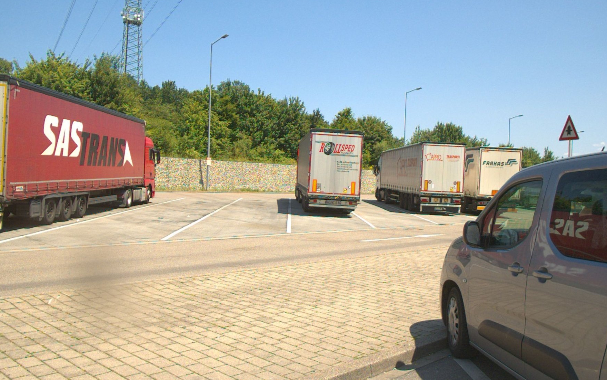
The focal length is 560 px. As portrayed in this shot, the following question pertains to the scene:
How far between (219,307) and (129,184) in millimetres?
20345

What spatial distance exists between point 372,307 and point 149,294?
9.28 feet

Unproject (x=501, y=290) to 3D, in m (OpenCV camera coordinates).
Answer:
(1.51, 0.72, 4.23)

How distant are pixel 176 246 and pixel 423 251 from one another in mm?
6023

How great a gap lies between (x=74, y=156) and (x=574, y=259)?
18.4 metres

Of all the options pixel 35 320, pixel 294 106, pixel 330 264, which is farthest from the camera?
pixel 294 106

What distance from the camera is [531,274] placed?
382cm

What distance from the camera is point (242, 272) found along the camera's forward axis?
8787 mm

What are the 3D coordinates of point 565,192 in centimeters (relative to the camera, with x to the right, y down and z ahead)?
(171, 1, 364)

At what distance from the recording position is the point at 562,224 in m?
3.58

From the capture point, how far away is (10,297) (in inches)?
257

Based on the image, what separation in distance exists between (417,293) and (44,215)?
1339 centimetres

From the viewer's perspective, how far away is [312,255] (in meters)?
12.3

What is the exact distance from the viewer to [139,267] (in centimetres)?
995

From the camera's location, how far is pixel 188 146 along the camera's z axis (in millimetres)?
50673

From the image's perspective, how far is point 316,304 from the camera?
6830 mm

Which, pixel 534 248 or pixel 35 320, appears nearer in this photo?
pixel 534 248

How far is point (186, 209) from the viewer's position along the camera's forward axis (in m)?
26.5

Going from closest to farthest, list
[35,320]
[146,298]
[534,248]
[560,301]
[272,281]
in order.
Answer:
[560,301]
[534,248]
[35,320]
[146,298]
[272,281]

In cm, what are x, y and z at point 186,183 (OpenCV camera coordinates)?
(-989, -52, 4699)

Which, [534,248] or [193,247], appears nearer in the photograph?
[534,248]

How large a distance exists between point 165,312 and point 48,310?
127 cm

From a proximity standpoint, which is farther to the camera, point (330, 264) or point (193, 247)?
point (193, 247)
